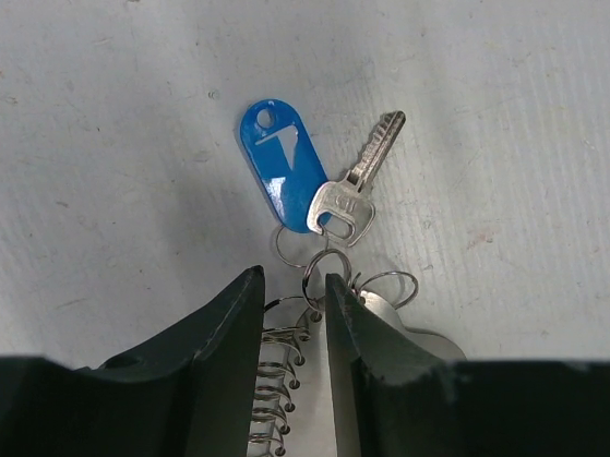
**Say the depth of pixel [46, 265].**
Roughly 0.153m.

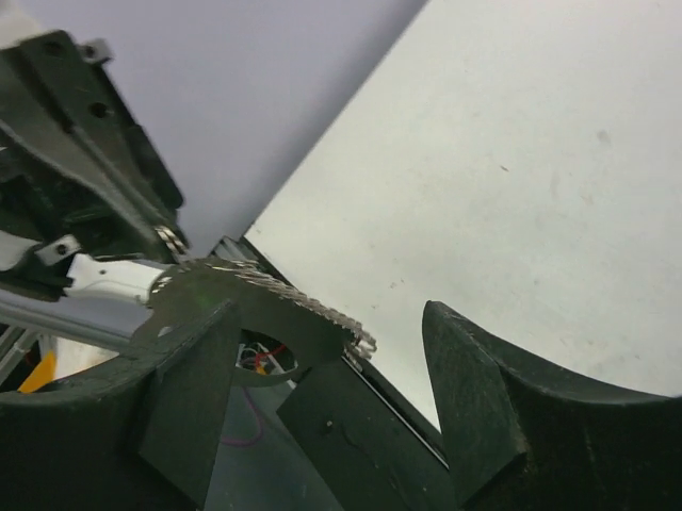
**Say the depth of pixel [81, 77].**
Roughly 0.194m.

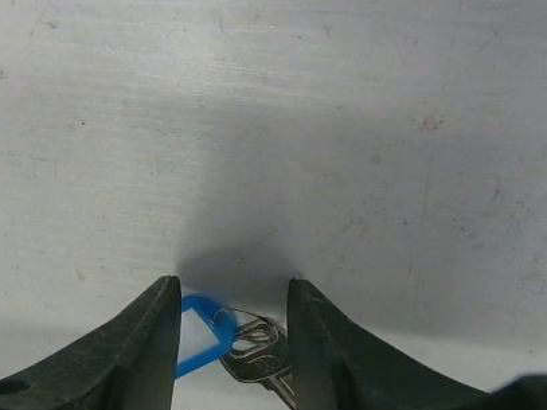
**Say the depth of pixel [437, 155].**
Roughly 0.127m.

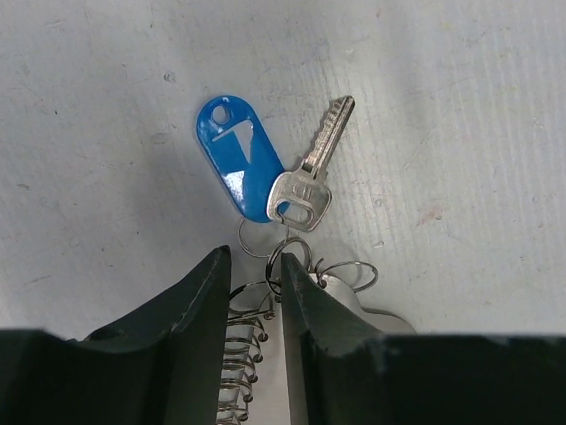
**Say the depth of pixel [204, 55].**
Roughly 0.136m.

